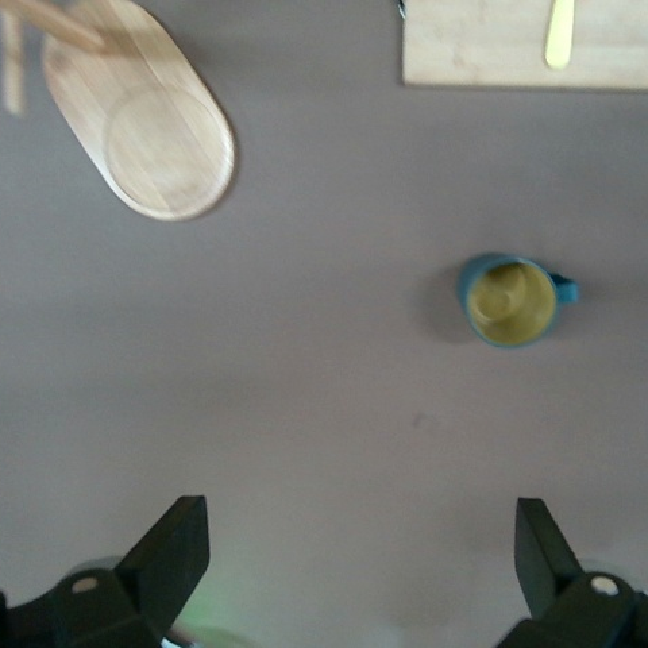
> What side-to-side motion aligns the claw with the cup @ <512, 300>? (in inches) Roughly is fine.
5in right
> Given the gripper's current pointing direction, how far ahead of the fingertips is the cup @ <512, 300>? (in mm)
roughly 392mm
